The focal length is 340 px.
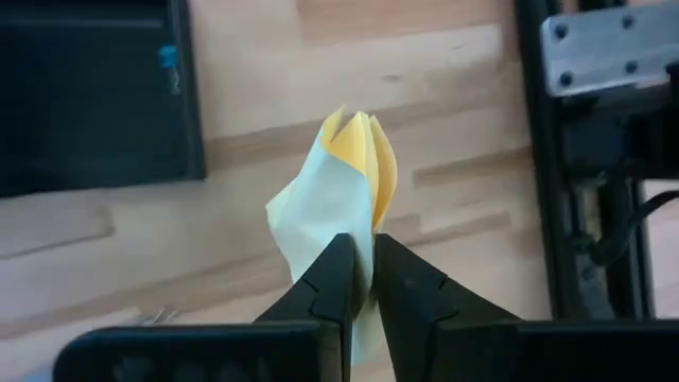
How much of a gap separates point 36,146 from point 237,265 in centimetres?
12.4

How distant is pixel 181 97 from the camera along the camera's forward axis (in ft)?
0.64

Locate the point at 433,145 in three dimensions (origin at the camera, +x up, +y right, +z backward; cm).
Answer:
(3.0, 6.3, -23.1)

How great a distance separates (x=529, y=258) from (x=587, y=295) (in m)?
0.04

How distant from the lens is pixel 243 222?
20.8 centimetres

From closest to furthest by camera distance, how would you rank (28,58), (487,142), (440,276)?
1. (440,276)
2. (28,58)
3. (487,142)

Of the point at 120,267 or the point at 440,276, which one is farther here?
the point at 120,267

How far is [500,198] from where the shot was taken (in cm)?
24.4

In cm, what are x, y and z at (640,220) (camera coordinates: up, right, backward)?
(-1.9, 20.0, -22.9)

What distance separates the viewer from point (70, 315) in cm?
19.4

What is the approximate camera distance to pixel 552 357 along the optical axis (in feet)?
0.12

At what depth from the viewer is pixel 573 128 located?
210 mm

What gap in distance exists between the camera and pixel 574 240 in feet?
0.78

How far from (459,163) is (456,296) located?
18.2cm

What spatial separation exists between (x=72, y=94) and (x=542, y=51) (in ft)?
0.92

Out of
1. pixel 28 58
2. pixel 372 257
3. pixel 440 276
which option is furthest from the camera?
pixel 28 58

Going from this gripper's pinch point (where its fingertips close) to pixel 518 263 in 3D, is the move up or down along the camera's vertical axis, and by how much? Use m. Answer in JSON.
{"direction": "down", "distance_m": 0.033}

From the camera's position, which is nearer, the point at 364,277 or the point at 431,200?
the point at 364,277

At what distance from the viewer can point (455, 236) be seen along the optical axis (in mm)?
239

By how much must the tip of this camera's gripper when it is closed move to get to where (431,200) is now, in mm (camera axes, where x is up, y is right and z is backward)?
(13, 51, -124)

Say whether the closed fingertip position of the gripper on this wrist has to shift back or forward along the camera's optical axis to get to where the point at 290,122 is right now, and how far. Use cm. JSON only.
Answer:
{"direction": "forward", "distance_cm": 10.1}

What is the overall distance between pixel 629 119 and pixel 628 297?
0.15 metres

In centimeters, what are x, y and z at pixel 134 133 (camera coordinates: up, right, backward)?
(3.3, -11.4, -19.3)

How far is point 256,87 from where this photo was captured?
0.672 ft

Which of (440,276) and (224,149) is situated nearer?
(440,276)

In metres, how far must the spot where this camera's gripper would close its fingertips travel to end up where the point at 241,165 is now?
0.12

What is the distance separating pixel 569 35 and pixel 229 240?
248mm
